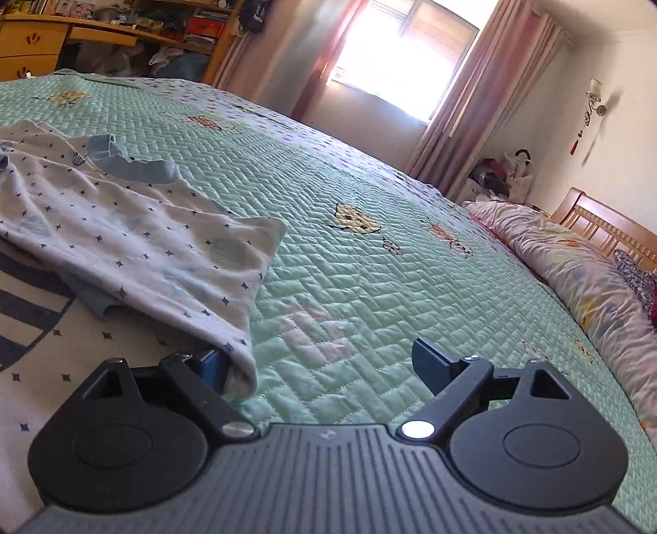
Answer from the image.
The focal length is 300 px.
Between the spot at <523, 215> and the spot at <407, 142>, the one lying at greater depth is the spot at <407, 142>.
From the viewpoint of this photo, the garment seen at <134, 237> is 16.3 cm away.
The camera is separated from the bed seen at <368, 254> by 34.4 cm.
